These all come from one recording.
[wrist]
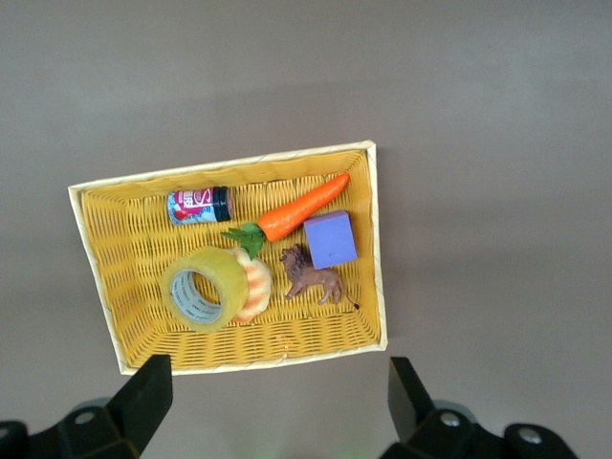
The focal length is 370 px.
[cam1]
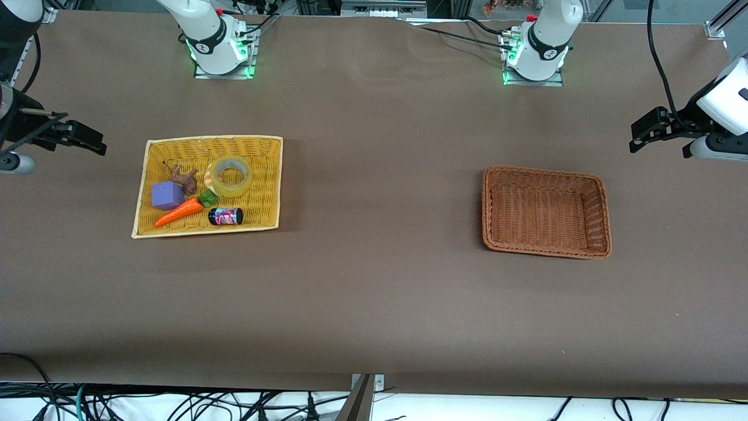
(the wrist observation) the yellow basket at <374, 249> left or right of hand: right
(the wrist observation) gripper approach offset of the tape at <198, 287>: 394mm
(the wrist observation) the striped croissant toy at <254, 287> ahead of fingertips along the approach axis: 358mm
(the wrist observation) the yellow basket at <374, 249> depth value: 488mm
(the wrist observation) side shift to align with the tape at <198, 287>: 153mm to the left
